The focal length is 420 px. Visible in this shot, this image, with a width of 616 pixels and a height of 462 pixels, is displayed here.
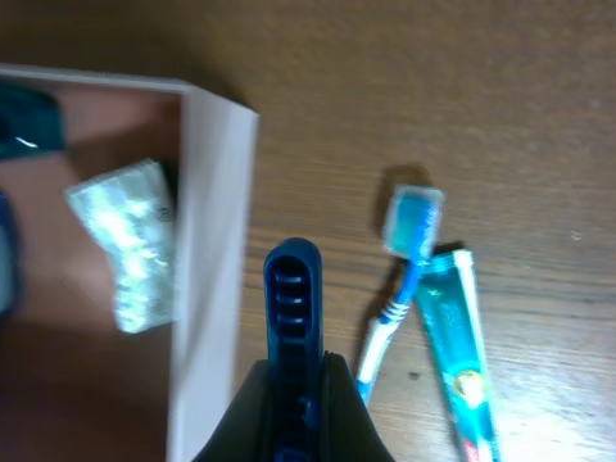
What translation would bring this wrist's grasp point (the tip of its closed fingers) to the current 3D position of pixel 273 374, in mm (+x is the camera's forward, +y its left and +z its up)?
(-12, 0, 6)

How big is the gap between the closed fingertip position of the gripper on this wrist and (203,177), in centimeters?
8.6

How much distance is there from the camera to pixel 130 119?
0.759 feet

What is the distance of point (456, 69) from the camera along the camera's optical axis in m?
0.215

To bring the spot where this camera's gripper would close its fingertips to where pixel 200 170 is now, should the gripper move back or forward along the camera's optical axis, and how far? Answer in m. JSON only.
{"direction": "forward", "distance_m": 0.054}

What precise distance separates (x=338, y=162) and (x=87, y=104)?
0.486ft

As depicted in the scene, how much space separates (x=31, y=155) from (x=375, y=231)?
0.647 ft

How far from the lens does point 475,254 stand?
0.227 meters

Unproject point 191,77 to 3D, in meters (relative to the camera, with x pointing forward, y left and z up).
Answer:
(0.225, 0.064, 0.085)

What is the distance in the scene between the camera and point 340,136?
0.745ft

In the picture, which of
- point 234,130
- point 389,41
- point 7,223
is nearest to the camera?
point 234,130

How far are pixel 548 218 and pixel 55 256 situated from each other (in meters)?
0.287

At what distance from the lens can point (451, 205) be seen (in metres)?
0.225

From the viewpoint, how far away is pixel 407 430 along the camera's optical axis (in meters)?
0.251

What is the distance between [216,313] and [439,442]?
157 millimetres

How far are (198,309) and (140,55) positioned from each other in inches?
5.94

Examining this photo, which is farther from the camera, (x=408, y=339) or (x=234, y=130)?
(x=408, y=339)

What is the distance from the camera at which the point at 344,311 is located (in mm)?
242

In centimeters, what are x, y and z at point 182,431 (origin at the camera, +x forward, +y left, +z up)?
(16.5, 5.1, -8.1)

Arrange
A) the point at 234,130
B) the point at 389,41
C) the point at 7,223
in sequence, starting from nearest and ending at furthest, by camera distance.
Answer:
the point at 234,130 < the point at 389,41 < the point at 7,223

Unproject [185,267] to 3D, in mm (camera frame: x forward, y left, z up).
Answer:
(148, 44, -13)

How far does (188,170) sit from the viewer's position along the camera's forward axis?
13.9 cm

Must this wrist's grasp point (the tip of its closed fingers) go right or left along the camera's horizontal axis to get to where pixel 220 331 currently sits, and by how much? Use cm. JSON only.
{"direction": "left", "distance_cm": 3.8}

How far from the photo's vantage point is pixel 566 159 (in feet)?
0.712

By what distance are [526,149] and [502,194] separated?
2.5 cm

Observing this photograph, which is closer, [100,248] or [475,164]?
[475,164]
